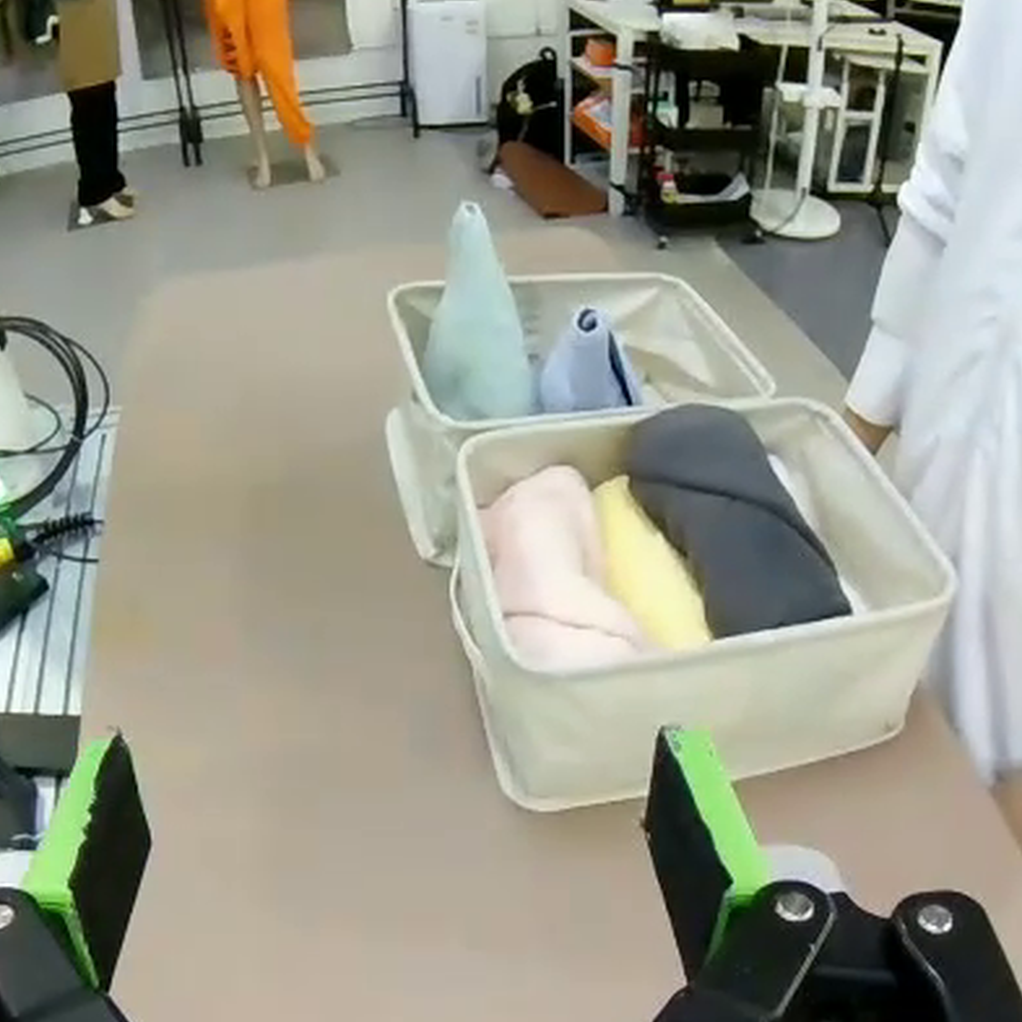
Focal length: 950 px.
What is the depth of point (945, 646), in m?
0.610
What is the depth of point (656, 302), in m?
0.854
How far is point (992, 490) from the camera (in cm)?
55.1
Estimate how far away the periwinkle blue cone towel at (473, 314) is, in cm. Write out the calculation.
Physical size ≈ 7.3 cm
Edge pixels: (433, 324), (517, 304)
Size in the image = √((517 − 433)² + (324 − 304)²) = 86 px
Depth = focal length × physical size ÷ size in the image = 950 × 7.3 ÷ 86 = 80.6 cm
